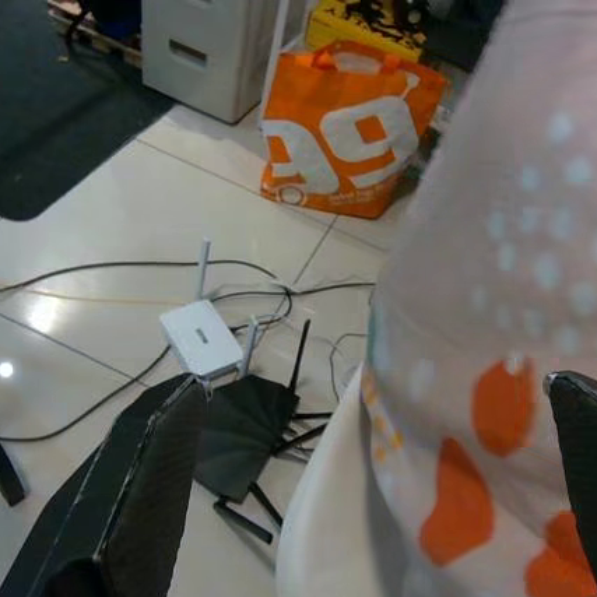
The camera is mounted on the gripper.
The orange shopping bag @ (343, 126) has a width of 32.6 centimeters.
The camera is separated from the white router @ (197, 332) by 101.2 centimeters.
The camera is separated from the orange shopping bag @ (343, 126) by 115.2 centimeters.
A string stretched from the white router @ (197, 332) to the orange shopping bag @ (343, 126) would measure 50.9 centimeters.
